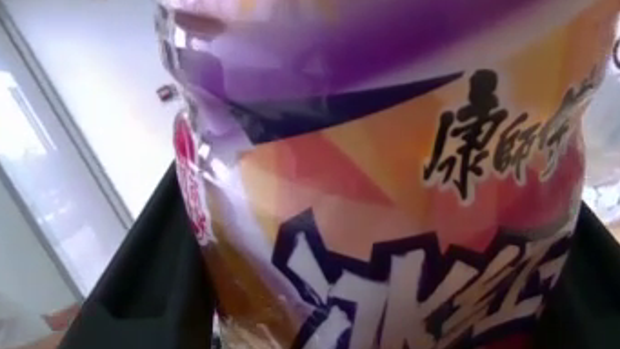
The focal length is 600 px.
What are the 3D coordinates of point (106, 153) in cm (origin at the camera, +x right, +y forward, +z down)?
(-133.7, 391.5, -13.9)

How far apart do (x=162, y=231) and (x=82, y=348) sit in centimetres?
2.5

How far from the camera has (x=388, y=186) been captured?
67mm

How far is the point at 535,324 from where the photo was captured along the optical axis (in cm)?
9.0

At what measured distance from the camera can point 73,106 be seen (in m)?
3.844

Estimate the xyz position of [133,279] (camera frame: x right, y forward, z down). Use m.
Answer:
(-0.026, 0.087, 0.015)

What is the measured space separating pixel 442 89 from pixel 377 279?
26 millimetres

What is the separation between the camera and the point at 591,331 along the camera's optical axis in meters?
0.077

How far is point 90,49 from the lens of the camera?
12.311 feet

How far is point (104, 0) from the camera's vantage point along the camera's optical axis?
3.667 meters

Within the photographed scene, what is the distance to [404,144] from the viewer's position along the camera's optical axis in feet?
0.211

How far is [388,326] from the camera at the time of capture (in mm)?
78

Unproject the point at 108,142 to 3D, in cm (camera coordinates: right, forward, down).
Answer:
(-132.1, 389.9, -21.0)

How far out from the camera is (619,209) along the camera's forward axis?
549 mm
